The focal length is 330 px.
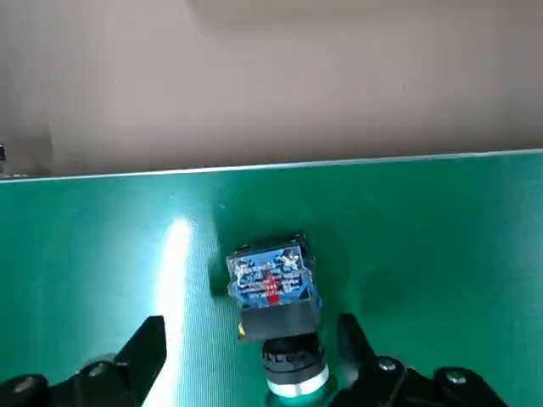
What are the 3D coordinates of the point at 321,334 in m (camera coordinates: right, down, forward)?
(0.025, 0.064, 0.163)

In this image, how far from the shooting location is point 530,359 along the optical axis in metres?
0.149

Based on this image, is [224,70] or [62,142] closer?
[224,70]

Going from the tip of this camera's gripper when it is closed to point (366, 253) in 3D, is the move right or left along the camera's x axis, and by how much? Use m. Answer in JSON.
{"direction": "right", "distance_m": 0.053}

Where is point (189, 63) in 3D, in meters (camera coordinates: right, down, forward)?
(-0.058, -0.099, 0.227)

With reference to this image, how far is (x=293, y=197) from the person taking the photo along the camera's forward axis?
157 millimetres

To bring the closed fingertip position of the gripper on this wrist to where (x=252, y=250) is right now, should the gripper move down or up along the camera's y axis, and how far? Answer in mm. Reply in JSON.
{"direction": "up", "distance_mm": 35}

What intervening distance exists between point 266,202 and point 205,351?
8.6 cm

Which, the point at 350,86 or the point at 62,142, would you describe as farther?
the point at 62,142

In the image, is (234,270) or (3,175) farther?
(3,175)

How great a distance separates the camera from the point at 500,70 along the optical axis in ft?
0.654

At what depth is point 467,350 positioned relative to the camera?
0.503 ft

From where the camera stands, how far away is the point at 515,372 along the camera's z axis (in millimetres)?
151

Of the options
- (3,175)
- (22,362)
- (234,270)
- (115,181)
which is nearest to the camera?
(234,270)

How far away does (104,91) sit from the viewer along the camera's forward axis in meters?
0.238

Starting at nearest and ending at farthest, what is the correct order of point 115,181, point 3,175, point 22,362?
1. point 115,181
2. point 22,362
3. point 3,175

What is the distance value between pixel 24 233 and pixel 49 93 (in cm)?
12.3

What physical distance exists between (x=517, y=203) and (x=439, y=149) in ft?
0.248

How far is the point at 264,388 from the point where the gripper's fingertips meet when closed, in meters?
0.043

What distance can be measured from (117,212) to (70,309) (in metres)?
0.064

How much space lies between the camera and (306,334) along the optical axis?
0.147 meters

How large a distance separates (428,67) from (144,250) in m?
0.201

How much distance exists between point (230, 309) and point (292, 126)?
12.4cm

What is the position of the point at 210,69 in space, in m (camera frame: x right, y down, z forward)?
(-0.043, -0.093, 0.225)

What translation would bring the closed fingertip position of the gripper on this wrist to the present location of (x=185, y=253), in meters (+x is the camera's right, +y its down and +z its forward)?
(-0.036, -0.030, 0.011)

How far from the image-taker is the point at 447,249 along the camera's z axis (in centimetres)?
15.0

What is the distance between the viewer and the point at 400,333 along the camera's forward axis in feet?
0.517
